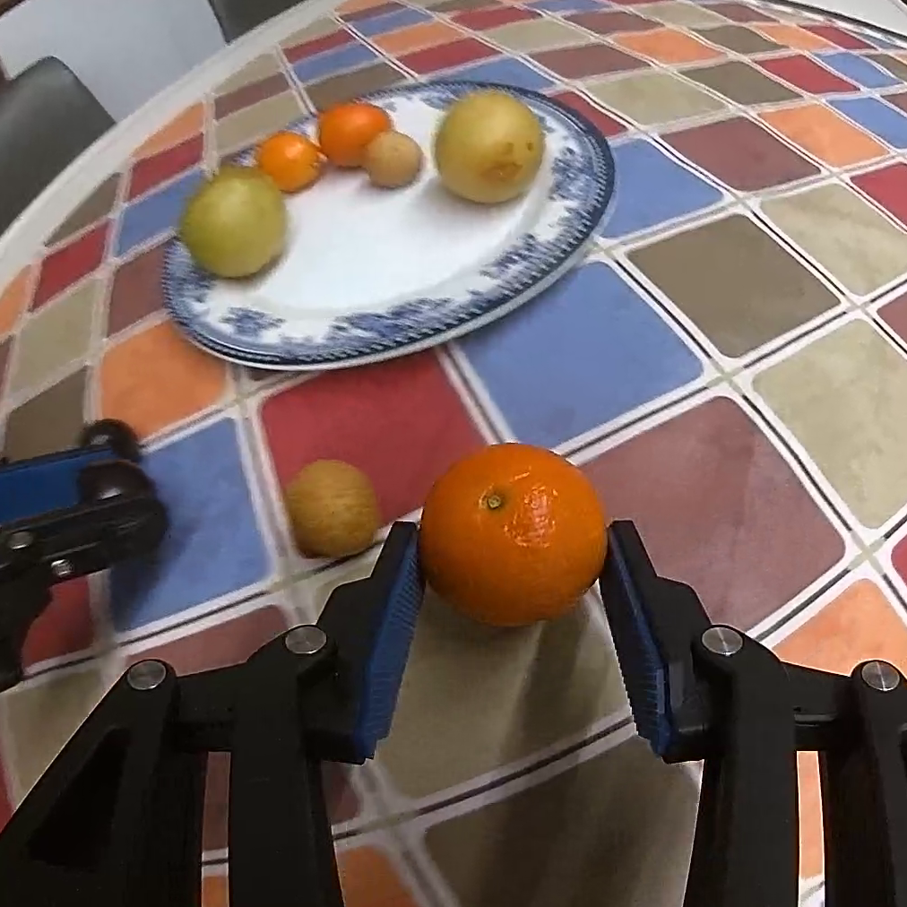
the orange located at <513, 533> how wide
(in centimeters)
About 3.7 cm.

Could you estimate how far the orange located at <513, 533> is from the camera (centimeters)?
9.9 cm.

